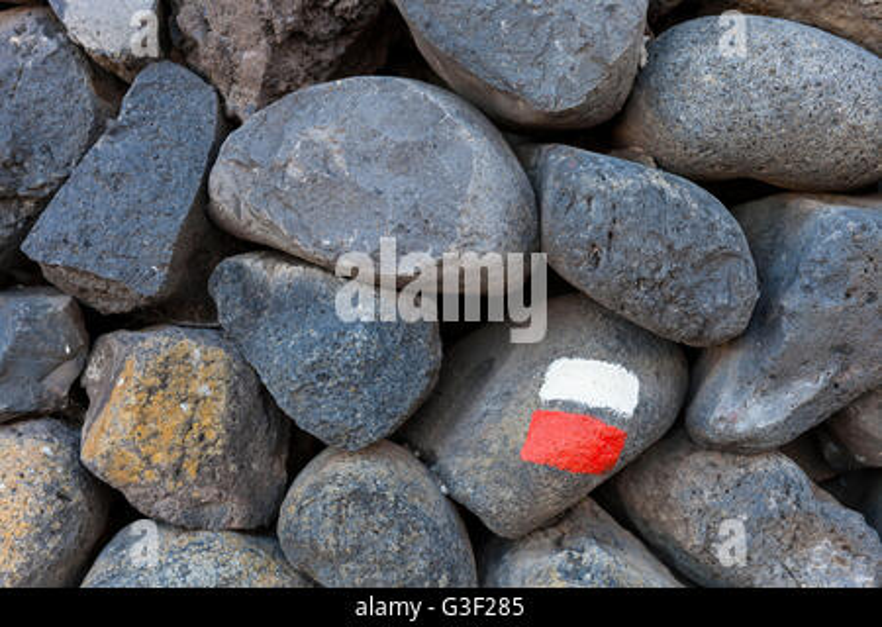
The red paint stripe near (573,443) and the gray stone near (371,175): distance? (in mm) Answer in JSON.
=> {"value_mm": 334}
how long is the gray stone near (371,175)
(in mm) Answer in JSON.
=> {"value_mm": 305}
To grasp the painted trail marker, what opening width is needed? (in mm) Answer in JSON.
=> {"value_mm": 98}
Please tell me the depth of the red paint stripe near (573,443) as seen from the camera. (in mm) Answer in JSON.
=> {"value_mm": 1131}
How long does the white paint stripe near (592,385) measure from end to end? (in mm) Answer in JSON.
=> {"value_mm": 96}
